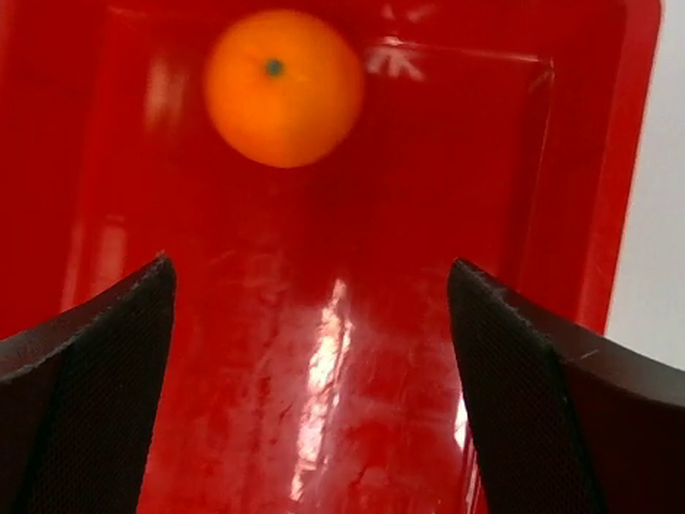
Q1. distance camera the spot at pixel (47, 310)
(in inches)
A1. Around 12.4 inches

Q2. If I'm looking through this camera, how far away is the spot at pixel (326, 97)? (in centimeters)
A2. Around 25.3 centimeters

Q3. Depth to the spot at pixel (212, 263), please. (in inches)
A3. Around 12.4 inches

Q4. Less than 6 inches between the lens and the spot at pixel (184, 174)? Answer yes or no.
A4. No

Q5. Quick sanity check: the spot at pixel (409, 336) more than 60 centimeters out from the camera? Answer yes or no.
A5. No

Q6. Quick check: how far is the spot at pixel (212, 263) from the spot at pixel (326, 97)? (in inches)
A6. Around 4.6 inches

